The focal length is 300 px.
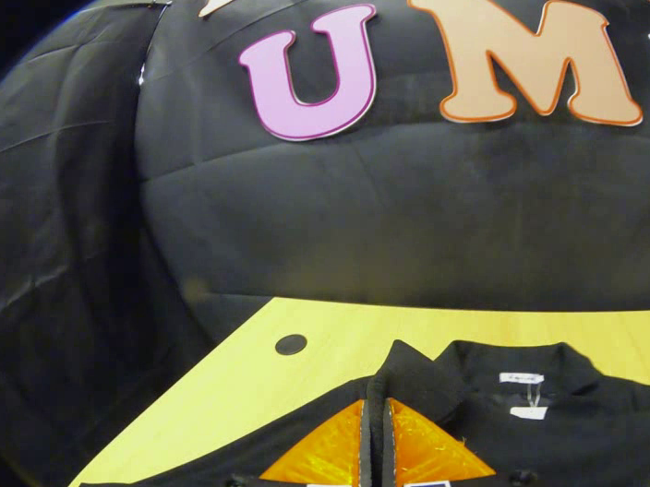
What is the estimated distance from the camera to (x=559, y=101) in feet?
1.006

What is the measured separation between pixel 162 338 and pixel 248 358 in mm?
558

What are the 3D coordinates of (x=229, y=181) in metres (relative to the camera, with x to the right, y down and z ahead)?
(-0.196, -0.150, 0.596)

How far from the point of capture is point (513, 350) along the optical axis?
0.994 ft

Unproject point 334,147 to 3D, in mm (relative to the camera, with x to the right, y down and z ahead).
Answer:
(12, -191, 507)

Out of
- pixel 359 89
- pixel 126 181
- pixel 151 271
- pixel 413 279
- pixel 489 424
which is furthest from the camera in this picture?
pixel 151 271

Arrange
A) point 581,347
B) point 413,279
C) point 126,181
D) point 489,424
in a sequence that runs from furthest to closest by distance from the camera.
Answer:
point 126,181 → point 413,279 → point 581,347 → point 489,424

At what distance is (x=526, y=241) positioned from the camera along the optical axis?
1.330 feet

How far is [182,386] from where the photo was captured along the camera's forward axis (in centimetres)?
35.7

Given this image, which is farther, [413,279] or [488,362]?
[413,279]

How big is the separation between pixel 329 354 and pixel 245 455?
8.09 inches

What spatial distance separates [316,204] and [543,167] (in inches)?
15.49

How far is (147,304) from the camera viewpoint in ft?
2.527

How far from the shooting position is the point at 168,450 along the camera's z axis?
234 millimetres

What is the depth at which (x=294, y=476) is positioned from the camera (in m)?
0.063

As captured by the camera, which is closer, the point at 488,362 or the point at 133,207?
the point at 488,362

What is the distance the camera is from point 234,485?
5.3 cm

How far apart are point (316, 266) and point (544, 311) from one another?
1.455 feet

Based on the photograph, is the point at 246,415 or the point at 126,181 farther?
the point at 126,181

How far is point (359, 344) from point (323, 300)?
22.5 centimetres

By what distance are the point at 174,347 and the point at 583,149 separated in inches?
44.14

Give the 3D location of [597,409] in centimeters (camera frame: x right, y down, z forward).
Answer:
(26.5, 17.2, 16.1)

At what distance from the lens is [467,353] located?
0.320 metres
